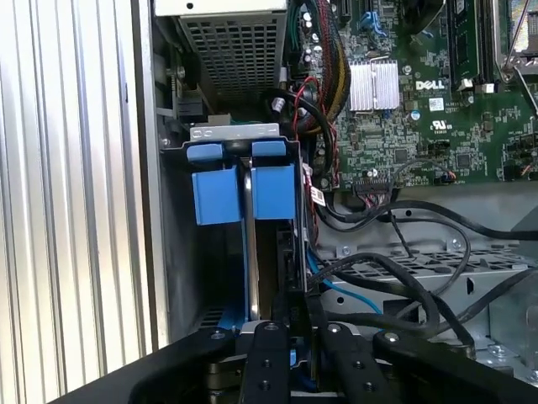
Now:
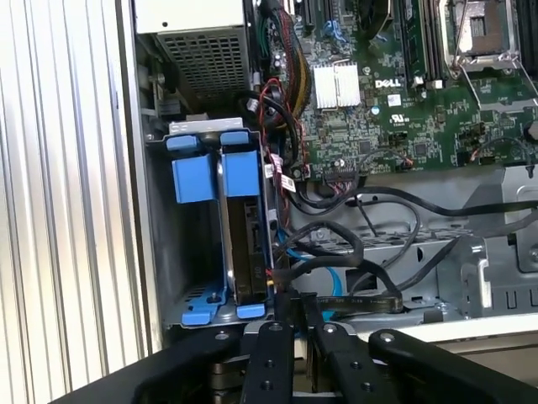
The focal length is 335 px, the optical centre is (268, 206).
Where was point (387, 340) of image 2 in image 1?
on the gripper
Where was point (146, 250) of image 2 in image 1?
[158, 282]
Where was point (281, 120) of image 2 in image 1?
[312, 124]
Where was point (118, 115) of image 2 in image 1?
[128, 110]
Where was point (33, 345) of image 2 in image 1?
[26, 361]
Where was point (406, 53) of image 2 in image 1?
[453, 51]
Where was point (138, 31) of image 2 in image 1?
[156, 13]
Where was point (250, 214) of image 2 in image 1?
[282, 240]
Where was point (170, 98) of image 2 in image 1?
[190, 96]
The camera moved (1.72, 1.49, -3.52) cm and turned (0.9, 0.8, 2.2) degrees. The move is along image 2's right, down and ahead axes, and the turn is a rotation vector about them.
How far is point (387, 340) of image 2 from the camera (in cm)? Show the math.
Same point in image 1: it moves with the camera, so can't triangulate
Depth by eye ≈ 9.4 cm
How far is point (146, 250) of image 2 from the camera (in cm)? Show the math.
Same point in image 1: (158, 282)
Lens distortion: small
Without the rotation = (158, 282) rotated by (-0.9, -0.8, -2.2) degrees = (155, 292)
Shift in y = 292 - 250 = 42 px
Pixels from centre = 292 - 206 = 86 px
Depth = (focal length * move down - pixels from centre * move ahead) / shift = (335 * 1.49 - 86 * (-3.52)) / 42 = (499.15 - (-302.72)) / 42 = 801.87 / 42 = 19.1 cm
